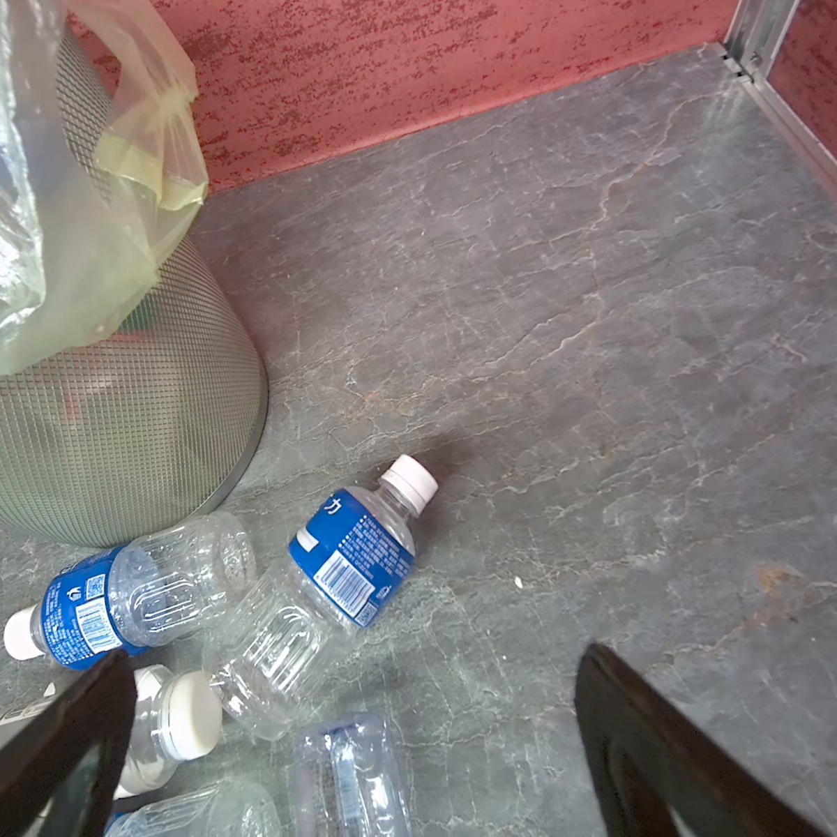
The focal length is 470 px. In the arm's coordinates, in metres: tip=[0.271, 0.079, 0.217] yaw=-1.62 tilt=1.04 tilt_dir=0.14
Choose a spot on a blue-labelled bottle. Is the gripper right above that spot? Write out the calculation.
Blue-labelled bottle: pixel (141, 594)
Going straight down, the gripper lands at: (453, 697)
Gap right in the image ≈ -0.172 m
Gap up in the image ≈ 0.050 m
Image right, in the arm's axes = (cos(yaw), sin(yaw)) = (cos(-1.62), sin(-1.62)) = (-0.049, -0.999)
Image up, in the arm's axes = (-sin(yaw), cos(yaw)) = (0.999, -0.049)
Move = gap right × image right + gap up × image up = -0.172 × (-0.049, -0.999) + 0.050 × (0.999, -0.049) = (0.058, 0.169) m
Target = tip + move = (0.271, 0.079) + (0.058, 0.169) = (0.329, 0.248) m
Distance to move = √(0.058² + 0.169²) = 0.179 m
Lined up (within 0.02 m)? 0.179 ≥ 0.02, so no
